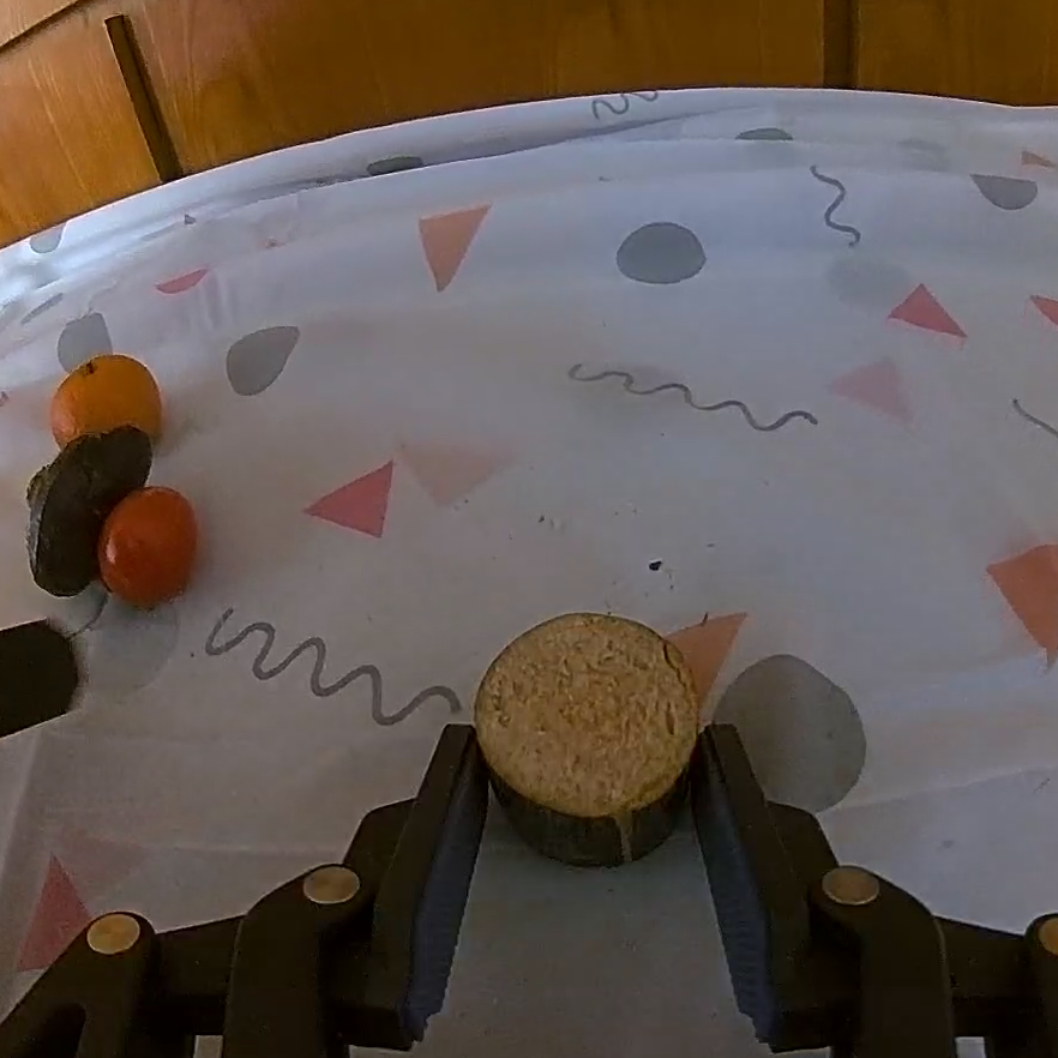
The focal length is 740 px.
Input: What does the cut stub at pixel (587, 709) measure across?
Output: 3.2cm.
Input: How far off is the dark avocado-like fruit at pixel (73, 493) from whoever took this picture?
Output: 15.1cm.
